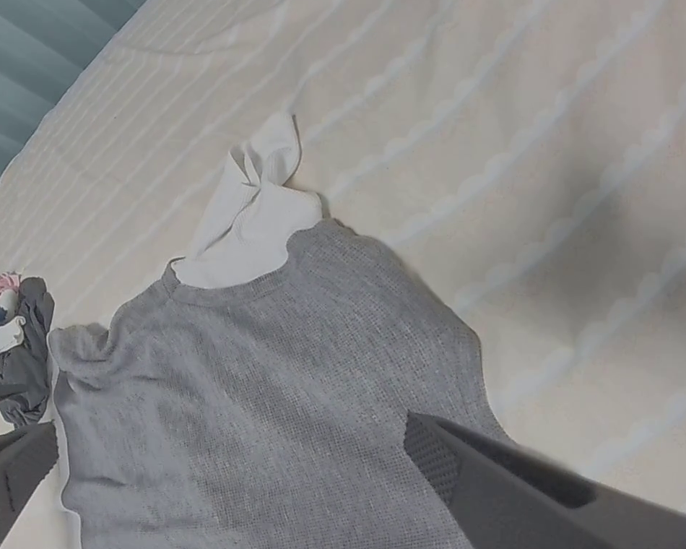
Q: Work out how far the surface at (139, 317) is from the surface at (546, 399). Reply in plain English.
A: My estimate is 17.2 inches.
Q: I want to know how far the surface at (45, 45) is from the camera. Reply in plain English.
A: It's roughly 34.3 inches from the lens.
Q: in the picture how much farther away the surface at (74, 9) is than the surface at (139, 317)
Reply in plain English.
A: Roughly 16.9 inches farther from the camera.
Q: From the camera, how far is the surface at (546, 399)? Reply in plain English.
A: It's about 10.4 inches away.
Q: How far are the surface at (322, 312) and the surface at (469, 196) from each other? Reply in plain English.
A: That's roughly 6.3 inches.
